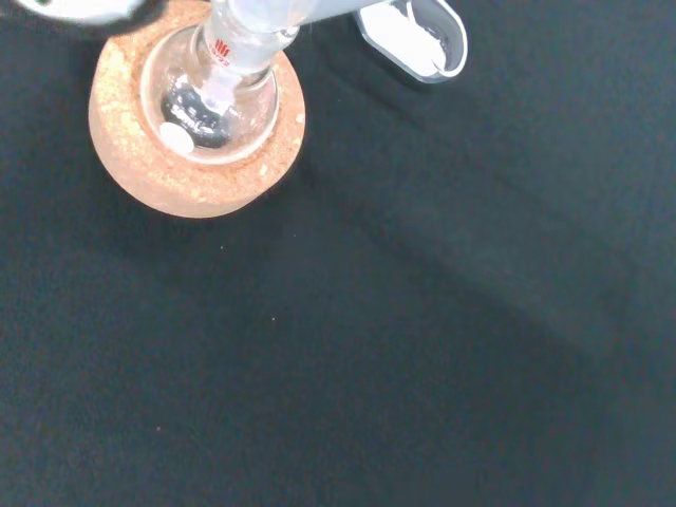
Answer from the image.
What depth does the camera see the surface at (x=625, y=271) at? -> Approximately 36.2 cm.
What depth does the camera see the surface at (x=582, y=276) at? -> Approximately 34.8 cm.
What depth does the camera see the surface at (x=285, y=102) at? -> Approximately 25.4 cm.
